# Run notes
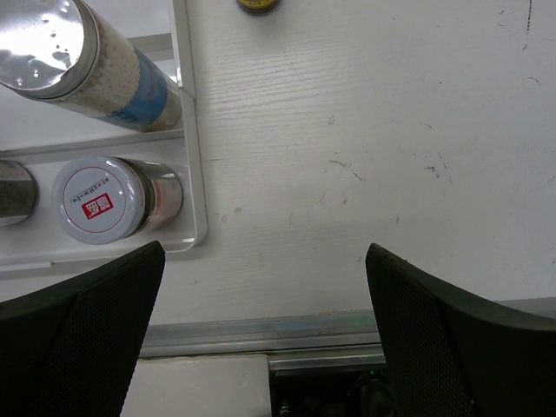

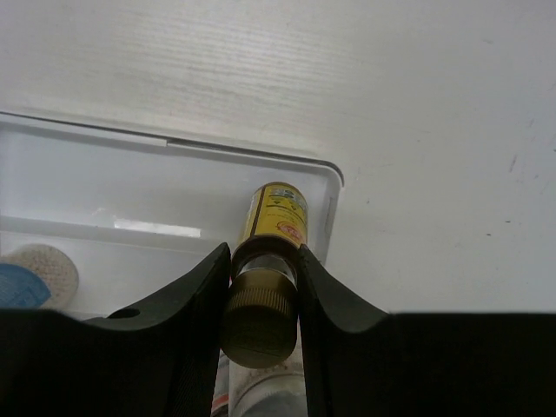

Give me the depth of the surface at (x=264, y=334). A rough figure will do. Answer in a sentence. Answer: The distance between the camera and the surface at (x=264, y=334) comes out to 116 mm.
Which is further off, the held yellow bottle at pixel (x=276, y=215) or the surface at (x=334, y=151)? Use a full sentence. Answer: In this photo, of the held yellow bottle at pixel (x=276, y=215) and the surface at (x=334, y=151), the more distant one is the surface at (x=334, y=151).
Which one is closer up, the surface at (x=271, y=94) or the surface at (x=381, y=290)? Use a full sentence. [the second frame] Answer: Weighing the surface at (x=271, y=94) against the surface at (x=381, y=290) for camera distance, the nearer is the surface at (x=271, y=94).
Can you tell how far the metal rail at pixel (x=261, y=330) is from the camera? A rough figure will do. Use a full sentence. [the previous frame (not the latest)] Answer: The image puts the metal rail at pixel (x=261, y=330) at a depth of 333 mm.
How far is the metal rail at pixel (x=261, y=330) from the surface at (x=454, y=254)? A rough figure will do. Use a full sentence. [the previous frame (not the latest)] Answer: The surface at (x=454, y=254) lies at a distance from the metal rail at pixel (x=261, y=330) of about 197 mm.
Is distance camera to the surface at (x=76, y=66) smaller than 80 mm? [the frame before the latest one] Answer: no
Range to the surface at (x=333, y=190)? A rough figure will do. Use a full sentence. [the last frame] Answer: Looking through the camera, the surface at (x=333, y=190) is about 276 mm away.
